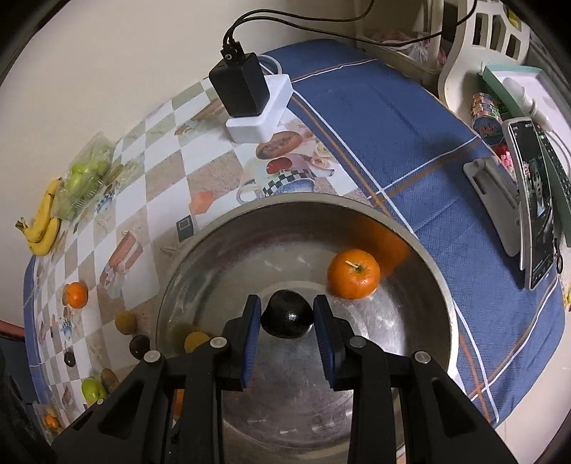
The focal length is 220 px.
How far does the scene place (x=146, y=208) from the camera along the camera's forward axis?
239mm

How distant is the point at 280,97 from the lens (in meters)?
0.22

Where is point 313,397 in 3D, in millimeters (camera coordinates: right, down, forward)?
(23, 120, 142)

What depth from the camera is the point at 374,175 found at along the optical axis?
18.8cm

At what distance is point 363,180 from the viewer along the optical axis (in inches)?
7.45

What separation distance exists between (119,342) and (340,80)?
460 millimetres

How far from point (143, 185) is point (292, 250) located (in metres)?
0.24

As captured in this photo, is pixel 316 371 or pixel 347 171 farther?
pixel 347 171

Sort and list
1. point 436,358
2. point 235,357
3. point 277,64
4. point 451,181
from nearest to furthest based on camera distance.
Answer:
point 235,357
point 436,358
point 451,181
point 277,64

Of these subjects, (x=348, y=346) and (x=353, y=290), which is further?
(x=353, y=290)

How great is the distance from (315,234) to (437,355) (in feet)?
0.44

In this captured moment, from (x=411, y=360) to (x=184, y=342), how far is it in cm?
16.6

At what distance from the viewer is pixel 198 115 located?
0.28 meters

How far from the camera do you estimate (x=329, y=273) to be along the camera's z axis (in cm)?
15.1

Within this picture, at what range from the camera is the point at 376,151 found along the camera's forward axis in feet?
0.64

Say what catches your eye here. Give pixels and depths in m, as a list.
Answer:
- dark round fruit (287,314): 0.114 m

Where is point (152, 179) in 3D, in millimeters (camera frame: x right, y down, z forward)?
(-184, -92, 254)

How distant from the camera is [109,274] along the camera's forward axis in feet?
0.73
